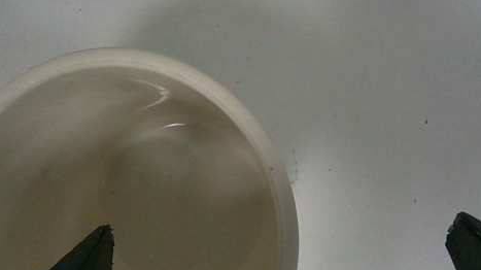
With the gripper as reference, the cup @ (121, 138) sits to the left.
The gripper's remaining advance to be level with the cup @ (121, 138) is 86 millimeters.
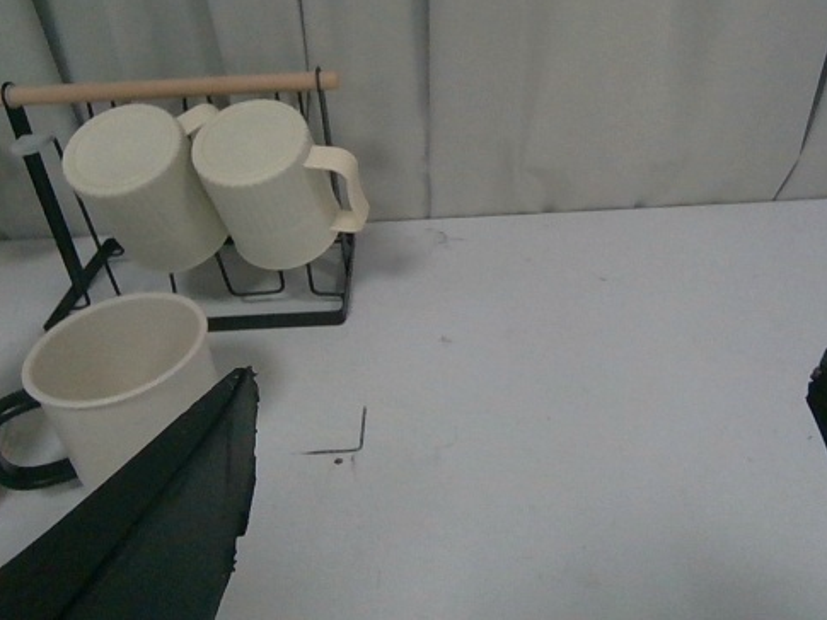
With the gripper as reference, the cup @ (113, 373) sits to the left.
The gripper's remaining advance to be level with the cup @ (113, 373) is 241 millimeters.
